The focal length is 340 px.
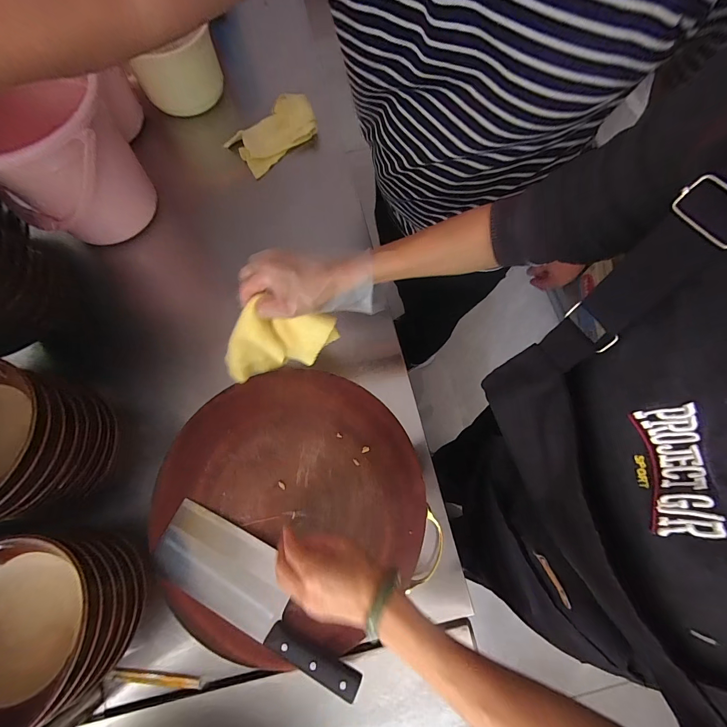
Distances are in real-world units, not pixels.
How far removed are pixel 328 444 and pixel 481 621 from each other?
0.996 metres

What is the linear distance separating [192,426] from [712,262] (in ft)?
1.901

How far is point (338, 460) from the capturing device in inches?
19.86

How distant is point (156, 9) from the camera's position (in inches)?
13.65

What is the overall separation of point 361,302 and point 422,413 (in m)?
1.411

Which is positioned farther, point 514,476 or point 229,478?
point 229,478

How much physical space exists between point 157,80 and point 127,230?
36.8cm

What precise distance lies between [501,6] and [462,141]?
12.3 cm

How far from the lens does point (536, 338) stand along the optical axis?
173.7 centimetres

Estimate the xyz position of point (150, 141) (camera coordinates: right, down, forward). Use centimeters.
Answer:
(-49.3, -51.4, 78.7)

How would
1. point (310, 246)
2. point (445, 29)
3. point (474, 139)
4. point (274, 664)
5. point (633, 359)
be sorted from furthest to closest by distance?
point (310, 246) > point (274, 664) > point (474, 139) > point (445, 29) > point (633, 359)

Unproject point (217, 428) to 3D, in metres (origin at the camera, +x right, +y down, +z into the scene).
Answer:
(-0.224, 0.100, 0.521)

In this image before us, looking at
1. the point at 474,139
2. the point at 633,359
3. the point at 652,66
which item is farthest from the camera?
the point at 474,139

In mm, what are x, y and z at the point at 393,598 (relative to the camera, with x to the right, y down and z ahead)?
(30, 234, 339)

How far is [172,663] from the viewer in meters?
0.588

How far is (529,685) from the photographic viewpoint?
0.286m

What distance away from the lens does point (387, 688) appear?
0.447m

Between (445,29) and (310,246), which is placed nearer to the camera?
(445,29)

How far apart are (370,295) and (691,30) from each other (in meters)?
0.338

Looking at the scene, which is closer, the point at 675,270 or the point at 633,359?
the point at 675,270

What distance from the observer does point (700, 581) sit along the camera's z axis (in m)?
0.163

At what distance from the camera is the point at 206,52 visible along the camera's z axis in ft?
2.343

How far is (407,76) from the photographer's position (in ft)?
1.268
